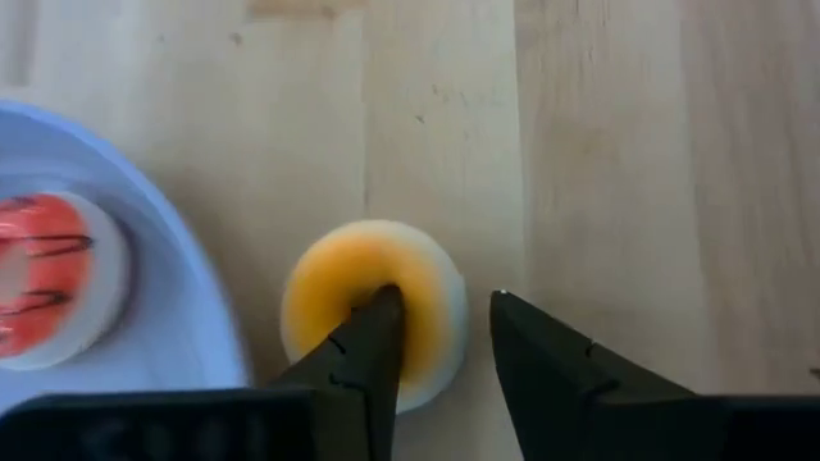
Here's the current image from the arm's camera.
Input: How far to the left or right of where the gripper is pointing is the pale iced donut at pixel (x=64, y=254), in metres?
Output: Left by 0.108 metres.
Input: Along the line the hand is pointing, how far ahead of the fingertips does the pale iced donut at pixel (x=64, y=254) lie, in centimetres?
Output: 0.9 centimetres.
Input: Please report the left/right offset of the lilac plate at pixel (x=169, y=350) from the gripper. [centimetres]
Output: Left by 8.1 centimetres.
